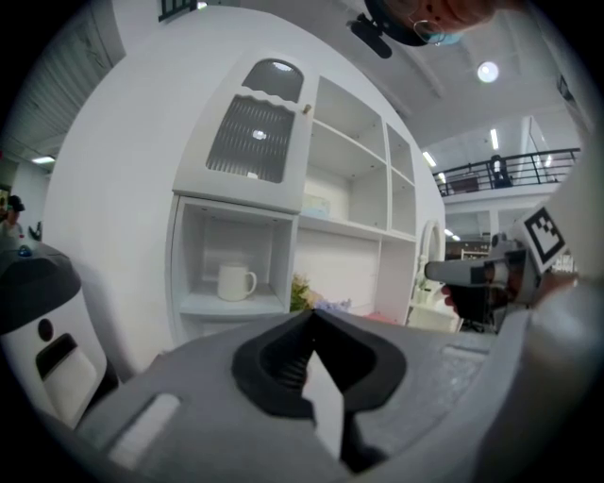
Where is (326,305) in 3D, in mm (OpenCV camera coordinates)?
(65, 213, 438)

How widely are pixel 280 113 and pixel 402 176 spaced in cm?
63.7

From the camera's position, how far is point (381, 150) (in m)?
0.57

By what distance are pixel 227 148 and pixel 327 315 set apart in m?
0.39

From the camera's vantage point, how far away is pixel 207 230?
1.527 feet

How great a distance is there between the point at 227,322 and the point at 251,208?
0.49 m

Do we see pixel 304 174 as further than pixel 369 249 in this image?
No

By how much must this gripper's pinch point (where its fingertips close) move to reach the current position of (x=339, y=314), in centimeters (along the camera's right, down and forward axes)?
(1.6, 0.0, -1.7)

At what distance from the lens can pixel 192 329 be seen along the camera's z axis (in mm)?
310

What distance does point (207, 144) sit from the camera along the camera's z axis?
253mm

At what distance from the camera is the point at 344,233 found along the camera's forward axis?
2.211 ft

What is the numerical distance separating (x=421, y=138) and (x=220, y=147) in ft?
15.67

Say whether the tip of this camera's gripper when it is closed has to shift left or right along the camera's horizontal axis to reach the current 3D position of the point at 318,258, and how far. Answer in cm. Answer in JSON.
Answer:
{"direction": "right", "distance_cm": 5.3}

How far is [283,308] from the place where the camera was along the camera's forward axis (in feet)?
1.17

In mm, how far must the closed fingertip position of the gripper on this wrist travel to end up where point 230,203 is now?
298

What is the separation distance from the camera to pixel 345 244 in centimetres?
76.3

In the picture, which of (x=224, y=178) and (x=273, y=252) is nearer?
(x=224, y=178)

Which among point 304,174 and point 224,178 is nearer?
point 224,178

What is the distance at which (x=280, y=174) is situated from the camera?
333 mm

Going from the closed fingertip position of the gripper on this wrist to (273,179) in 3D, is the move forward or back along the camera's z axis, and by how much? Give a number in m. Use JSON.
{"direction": "forward", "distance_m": 0.217}

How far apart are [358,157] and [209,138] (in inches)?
21.62

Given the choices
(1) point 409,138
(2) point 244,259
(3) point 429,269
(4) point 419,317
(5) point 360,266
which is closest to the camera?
(3) point 429,269

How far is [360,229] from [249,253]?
43.5 cm

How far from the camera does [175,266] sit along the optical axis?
24.5 centimetres

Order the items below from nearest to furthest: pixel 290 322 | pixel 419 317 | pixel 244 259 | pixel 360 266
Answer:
pixel 290 322, pixel 244 259, pixel 360 266, pixel 419 317

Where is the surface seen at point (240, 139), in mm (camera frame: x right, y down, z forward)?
(-163, -251, 290)

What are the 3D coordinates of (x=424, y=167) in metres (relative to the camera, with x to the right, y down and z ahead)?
(1.443, -0.892, 1.327)
